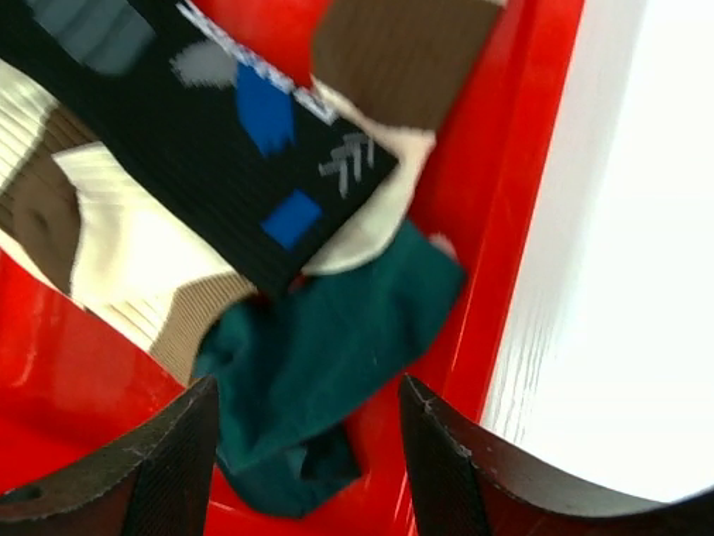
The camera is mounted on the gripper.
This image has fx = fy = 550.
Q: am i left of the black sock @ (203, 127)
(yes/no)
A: no
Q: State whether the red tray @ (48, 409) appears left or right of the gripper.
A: From what I can see, left.
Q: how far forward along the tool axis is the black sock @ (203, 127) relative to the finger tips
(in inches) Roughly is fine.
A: About 6 in, forward only.
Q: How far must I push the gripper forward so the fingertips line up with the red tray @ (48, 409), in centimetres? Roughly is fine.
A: Approx. 8 cm.
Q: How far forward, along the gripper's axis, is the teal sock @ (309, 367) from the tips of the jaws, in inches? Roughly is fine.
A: About 2 in.
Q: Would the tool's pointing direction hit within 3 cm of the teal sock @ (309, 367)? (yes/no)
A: no
